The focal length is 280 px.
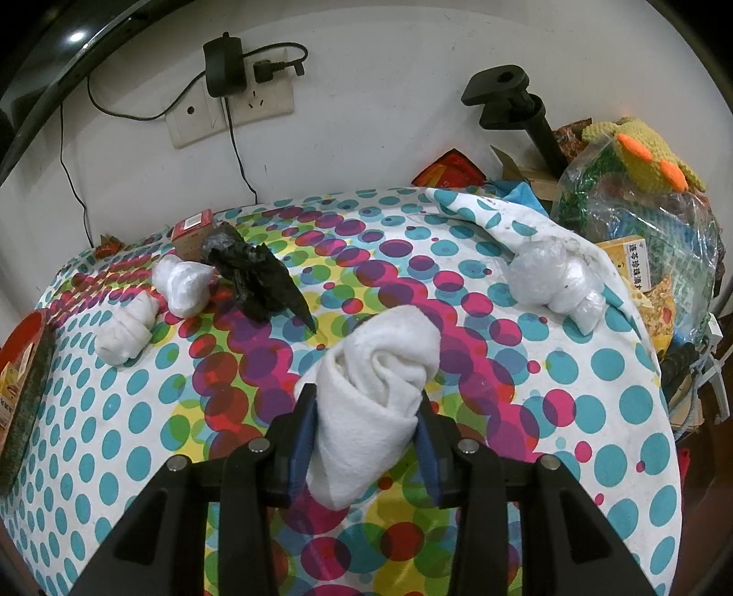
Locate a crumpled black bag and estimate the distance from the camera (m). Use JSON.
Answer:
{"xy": [256, 279], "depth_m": 0.181}

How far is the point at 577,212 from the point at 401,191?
0.209m

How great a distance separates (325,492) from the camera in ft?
0.318

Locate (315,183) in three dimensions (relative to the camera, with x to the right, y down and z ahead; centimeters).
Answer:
(-5.8, -16.9, 32.7)

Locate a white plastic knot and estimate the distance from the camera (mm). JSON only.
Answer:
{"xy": [183, 284], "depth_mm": 174}

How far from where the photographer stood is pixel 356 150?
0.298 meters

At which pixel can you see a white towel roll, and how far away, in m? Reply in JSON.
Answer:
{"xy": [374, 394], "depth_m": 0.091}

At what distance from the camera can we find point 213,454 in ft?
0.412

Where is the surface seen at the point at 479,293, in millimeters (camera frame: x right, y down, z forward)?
(84, -16, 188)

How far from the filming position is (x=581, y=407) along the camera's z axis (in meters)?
0.118

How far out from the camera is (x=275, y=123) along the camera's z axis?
0.868 ft

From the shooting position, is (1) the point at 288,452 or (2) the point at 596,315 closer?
(1) the point at 288,452

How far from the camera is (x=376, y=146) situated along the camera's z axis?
0.294 metres

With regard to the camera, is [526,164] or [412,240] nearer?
[412,240]

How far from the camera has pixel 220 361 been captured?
0.170 meters

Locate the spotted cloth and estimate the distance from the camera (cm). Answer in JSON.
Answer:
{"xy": [138, 459], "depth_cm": 12.0}

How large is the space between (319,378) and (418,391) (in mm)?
37

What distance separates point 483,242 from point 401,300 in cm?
10.8

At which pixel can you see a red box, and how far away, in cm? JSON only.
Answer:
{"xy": [194, 231], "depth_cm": 22.6}

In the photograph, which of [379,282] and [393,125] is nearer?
[379,282]

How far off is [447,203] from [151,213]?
42.4 centimetres

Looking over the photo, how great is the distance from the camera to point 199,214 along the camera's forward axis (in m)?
0.246
